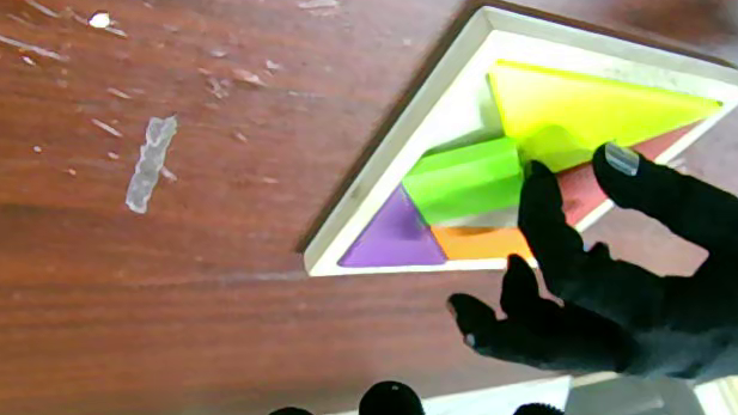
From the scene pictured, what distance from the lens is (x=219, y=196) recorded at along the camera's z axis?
27.0 cm

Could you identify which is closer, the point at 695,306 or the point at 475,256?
the point at 695,306

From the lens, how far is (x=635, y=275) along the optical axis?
0.254 meters

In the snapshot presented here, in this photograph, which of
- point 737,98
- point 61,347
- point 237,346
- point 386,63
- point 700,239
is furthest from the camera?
point 237,346

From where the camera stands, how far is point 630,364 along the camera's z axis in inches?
10.72

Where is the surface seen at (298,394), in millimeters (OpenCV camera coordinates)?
(-59, 156, 538)

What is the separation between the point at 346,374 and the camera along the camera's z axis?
52.9 centimetres

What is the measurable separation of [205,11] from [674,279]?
0.199 metres

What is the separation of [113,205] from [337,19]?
114mm

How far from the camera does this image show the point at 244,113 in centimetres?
23.3

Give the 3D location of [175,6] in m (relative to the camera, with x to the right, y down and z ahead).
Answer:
(-0.053, -0.055, 0.189)

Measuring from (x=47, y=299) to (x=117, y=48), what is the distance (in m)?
0.155

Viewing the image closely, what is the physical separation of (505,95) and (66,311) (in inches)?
8.89

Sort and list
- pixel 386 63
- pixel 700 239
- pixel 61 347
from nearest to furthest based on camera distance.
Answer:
pixel 386 63
pixel 700 239
pixel 61 347

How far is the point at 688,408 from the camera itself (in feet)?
3.130

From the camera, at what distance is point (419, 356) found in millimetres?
548

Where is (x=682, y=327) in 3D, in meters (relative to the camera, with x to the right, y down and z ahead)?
(0.123, 0.047, 0.246)

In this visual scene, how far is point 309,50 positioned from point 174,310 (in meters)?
0.185

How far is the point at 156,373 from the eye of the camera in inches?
16.29

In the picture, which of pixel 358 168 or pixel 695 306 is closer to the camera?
pixel 695 306

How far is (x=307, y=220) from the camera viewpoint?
307mm

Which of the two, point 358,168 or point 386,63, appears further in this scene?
point 358,168

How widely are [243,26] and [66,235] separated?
12.1 centimetres
